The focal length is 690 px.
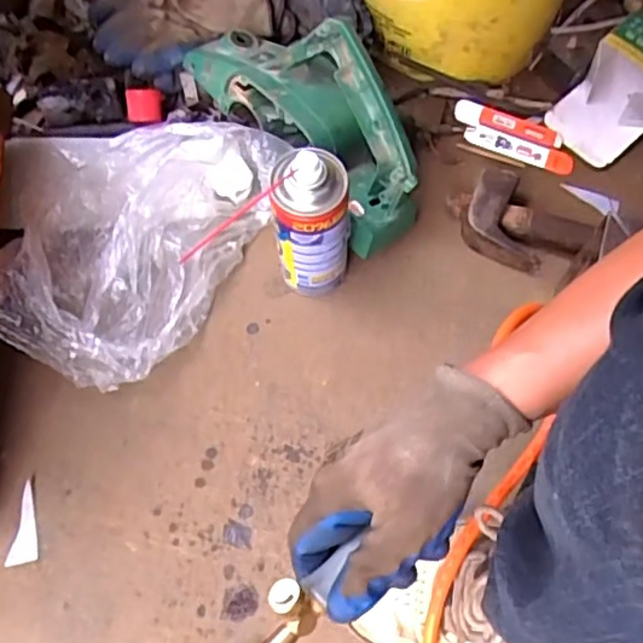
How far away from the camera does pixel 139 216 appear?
63.1 centimetres

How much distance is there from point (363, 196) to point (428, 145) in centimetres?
11.5

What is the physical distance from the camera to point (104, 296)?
2.084ft

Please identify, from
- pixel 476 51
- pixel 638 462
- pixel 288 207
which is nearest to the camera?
pixel 638 462

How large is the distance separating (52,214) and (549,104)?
541 millimetres

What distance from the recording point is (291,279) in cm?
66.1

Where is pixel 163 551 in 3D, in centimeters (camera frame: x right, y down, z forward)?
(-13.6, 19.9, 60.1)

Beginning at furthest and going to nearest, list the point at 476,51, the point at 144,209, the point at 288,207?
the point at 476,51
the point at 144,209
the point at 288,207

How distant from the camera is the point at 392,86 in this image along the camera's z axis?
30.69 inches

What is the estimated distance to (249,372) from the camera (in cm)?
65.9

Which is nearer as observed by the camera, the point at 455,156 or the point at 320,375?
the point at 320,375

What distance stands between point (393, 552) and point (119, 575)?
340 millimetres

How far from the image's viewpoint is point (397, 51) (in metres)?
0.755

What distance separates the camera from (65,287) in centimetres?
67.6

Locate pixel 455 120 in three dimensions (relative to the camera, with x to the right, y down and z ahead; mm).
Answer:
(149, -224, 762)

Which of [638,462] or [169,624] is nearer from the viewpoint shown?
[638,462]

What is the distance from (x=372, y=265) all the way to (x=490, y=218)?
4.90 inches

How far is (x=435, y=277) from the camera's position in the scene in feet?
2.288

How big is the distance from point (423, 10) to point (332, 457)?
0.504 meters

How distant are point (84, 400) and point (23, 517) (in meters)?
0.112

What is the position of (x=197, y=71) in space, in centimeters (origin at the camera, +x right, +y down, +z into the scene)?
(-12.9, -26.1, 73.2)

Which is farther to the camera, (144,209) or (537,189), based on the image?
(537,189)

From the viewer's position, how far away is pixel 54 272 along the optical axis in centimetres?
67.0
